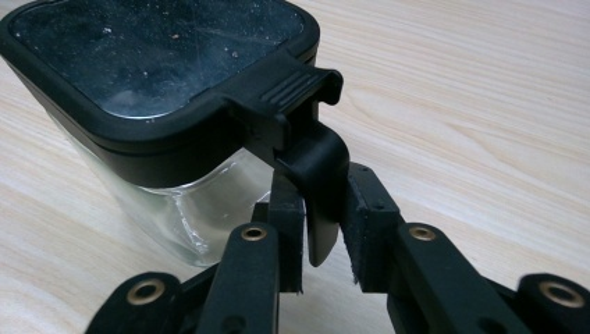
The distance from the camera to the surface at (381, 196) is 7.9 cm.
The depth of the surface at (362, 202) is 7.6 cm.
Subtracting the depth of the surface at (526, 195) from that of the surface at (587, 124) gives 3.8 cm.
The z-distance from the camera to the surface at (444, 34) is 26.5 cm.
